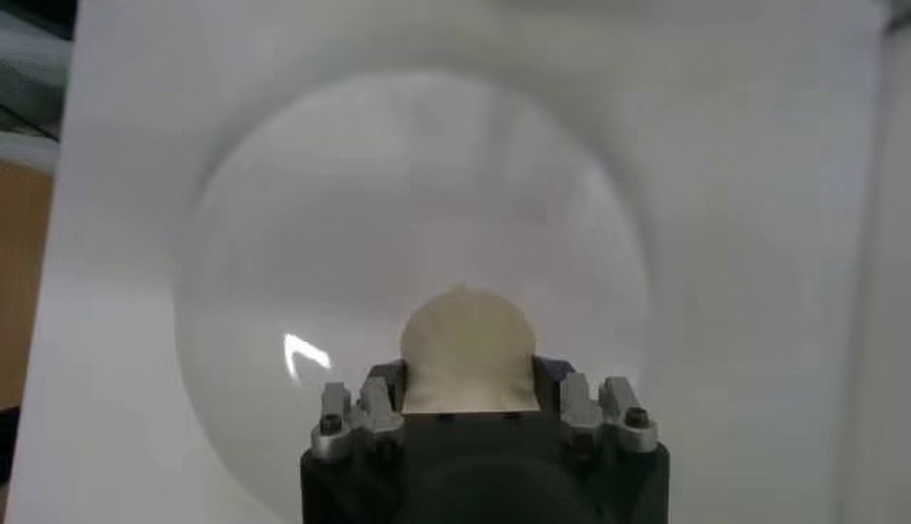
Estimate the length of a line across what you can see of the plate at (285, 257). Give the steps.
True size: about 32.1 cm
Opposite edges: (179, 352), (611, 183)
Size in the image = sqrt((611 - 179)^2 + (352 - 183)^2) = 464 px
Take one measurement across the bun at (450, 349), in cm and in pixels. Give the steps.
True size: about 6.6 cm
Opposite edges: (400, 351), (535, 347)
Size in the image = sqrt((535 - 400)^2 + (351 - 347)^2) = 135 px
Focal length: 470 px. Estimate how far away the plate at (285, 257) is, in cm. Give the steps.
Depth = focal length * true size / size in the image = 470 * 32.1 / 464 = 32.5 cm
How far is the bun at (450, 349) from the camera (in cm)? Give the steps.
Depth = focal length * true size / size in the image = 470 * 6.6 / 135 = 23.0 cm
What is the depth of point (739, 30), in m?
0.365
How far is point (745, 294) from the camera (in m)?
0.364
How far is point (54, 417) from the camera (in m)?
0.309
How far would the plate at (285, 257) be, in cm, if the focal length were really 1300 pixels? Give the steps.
Depth = focal length * true size / size in the image = 1300 * 32.1 / 464 = 89.9 cm
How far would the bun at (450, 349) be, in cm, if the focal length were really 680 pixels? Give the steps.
Depth = focal length * true size / size in the image = 680 * 6.6 / 135 = 33.2 cm
